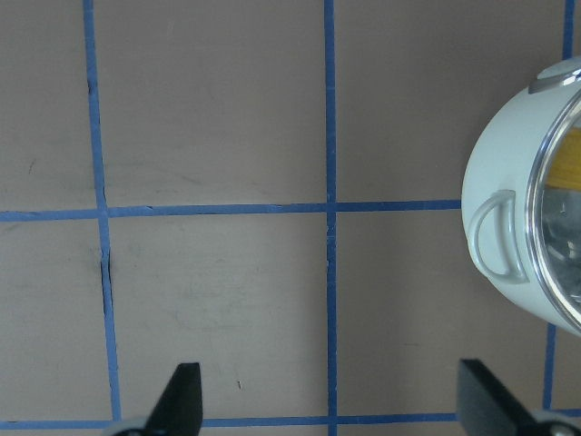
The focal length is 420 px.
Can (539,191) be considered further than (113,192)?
No

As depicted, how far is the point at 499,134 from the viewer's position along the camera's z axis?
1.206 ft

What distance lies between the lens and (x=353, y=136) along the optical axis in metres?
0.431

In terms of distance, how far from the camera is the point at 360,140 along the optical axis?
43.1cm

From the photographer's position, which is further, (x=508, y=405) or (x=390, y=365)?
(x=390, y=365)

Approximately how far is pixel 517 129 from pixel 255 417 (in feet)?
1.281

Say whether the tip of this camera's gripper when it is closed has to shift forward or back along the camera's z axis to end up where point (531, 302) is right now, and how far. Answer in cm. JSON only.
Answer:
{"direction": "forward", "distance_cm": 17.9}

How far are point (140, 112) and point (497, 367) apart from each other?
1.537 feet

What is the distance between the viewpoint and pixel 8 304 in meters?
0.450

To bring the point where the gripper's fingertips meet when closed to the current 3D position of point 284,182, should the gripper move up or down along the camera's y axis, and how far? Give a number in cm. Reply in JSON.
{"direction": "up", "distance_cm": 9.5}

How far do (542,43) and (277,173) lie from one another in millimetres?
298

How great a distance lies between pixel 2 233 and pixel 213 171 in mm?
234

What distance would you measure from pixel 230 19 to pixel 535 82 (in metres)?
0.287

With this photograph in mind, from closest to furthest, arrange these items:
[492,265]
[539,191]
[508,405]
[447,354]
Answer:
[508,405] < [539,191] < [492,265] < [447,354]

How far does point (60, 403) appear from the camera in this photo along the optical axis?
46.3 cm

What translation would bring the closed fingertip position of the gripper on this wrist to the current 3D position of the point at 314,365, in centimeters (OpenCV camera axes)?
(1.0, 10.4, 29.8)

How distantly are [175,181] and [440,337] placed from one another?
329 millimetres

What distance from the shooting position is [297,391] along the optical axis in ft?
1.516

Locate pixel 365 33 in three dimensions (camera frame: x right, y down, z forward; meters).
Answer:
(0.071, -0.184, 0.419)

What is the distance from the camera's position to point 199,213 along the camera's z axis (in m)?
0.439

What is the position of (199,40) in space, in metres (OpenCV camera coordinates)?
(-0.095, -0.176, 0.419)

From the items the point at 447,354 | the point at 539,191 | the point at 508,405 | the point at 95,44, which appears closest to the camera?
the point at 508,405

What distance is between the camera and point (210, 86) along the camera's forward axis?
424 mm

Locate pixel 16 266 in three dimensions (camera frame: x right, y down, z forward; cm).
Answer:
(-29.5, 5.3, 44.5)

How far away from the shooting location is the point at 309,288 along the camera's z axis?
449mm

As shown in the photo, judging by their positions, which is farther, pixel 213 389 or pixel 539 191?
pixel 213 389

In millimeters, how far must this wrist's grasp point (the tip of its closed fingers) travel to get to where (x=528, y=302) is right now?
261
